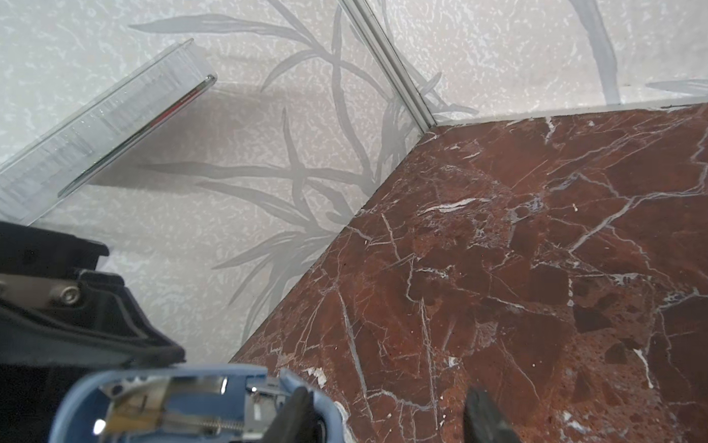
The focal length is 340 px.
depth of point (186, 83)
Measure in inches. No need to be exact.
19 in.
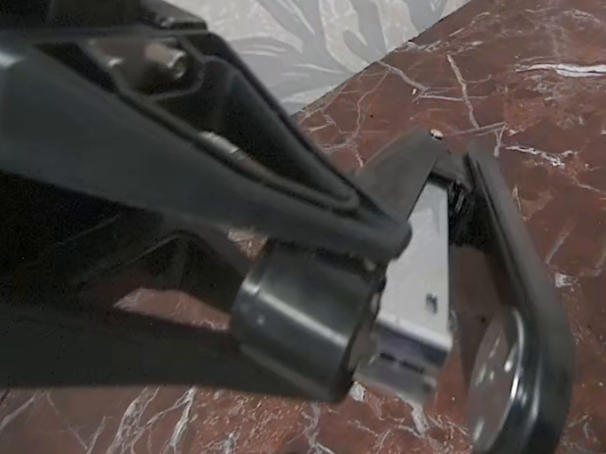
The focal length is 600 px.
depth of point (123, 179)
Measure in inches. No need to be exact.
5 in.
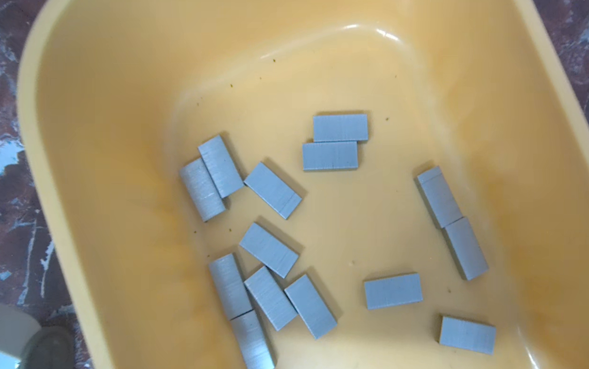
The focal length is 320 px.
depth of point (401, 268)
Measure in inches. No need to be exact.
6 in.
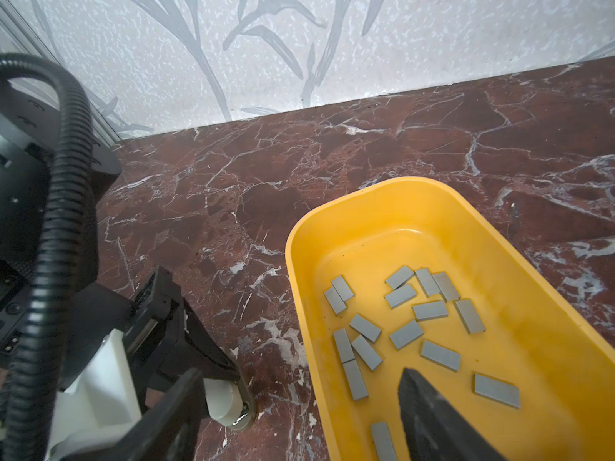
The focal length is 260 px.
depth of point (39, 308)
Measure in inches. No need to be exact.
2 in.
